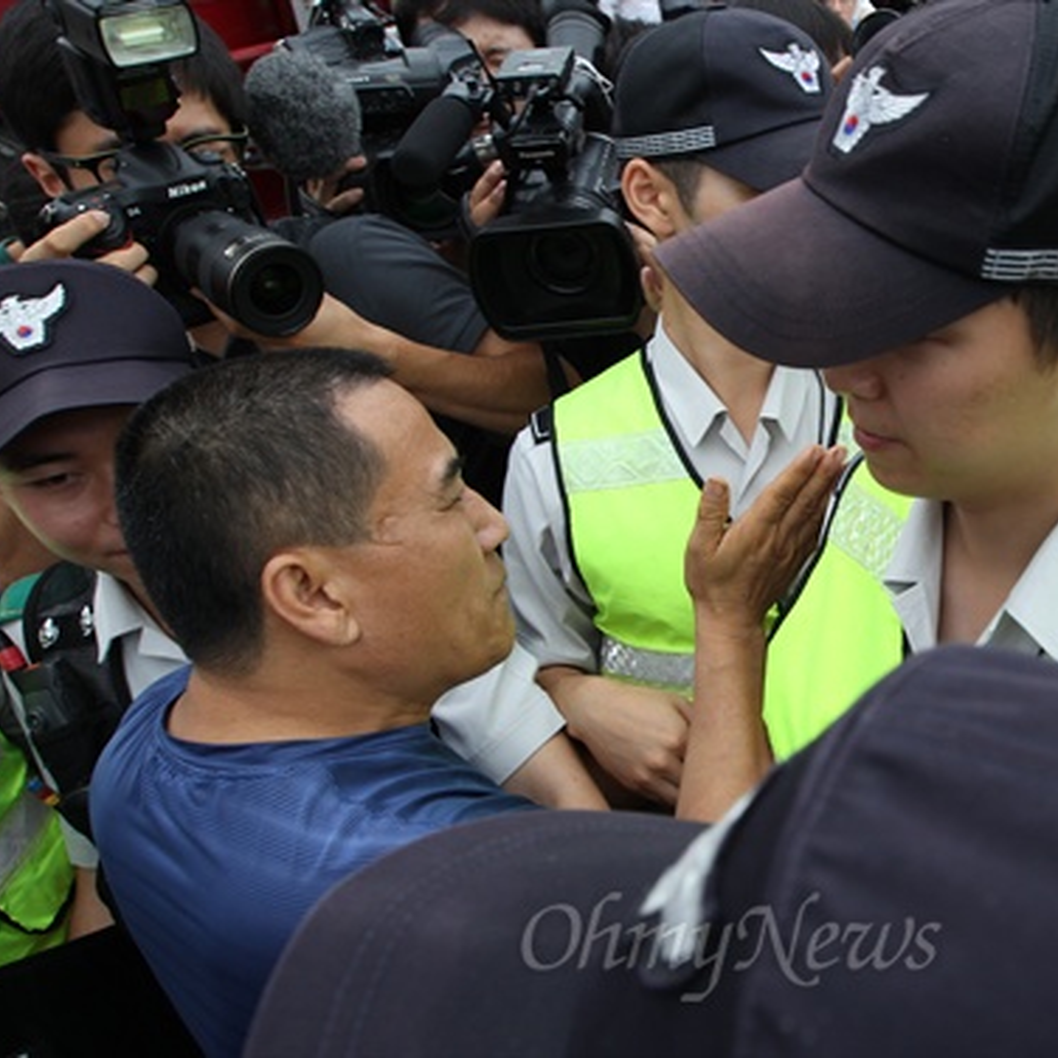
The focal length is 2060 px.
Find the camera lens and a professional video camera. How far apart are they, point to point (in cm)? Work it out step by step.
Camera lens: pixel (249, 271), depth ≈ 150.5 cm
Professional video camera: pixel (555, 201), depth ≈ 159.4 cm
Offset across the image ≈ 22.7 cm
Depth offset = 159.4 − 150.5 = 8.9 cm
Total distance = √(offset across the image² + depth offset²) = √(22.7² + 8.9²) = 24.4 cm
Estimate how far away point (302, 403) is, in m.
1.266
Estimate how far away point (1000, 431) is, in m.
1.121
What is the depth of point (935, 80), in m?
1.060
